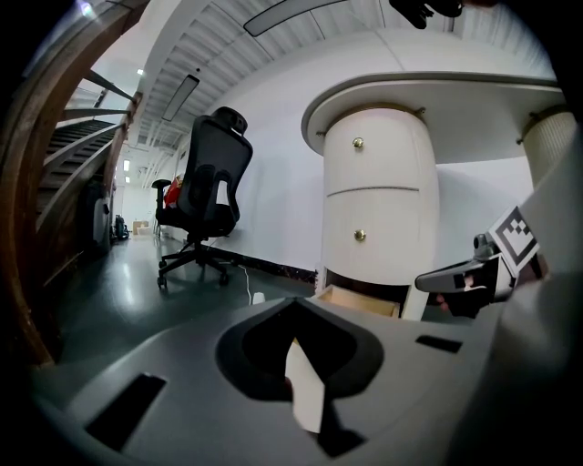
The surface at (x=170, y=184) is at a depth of 0.67 m.
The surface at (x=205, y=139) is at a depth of 0.64 m.
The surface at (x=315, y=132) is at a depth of 0.43 m.
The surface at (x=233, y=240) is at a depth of 1.27 m.
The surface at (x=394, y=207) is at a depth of 0.26 m.
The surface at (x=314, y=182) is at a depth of 0.84 m.
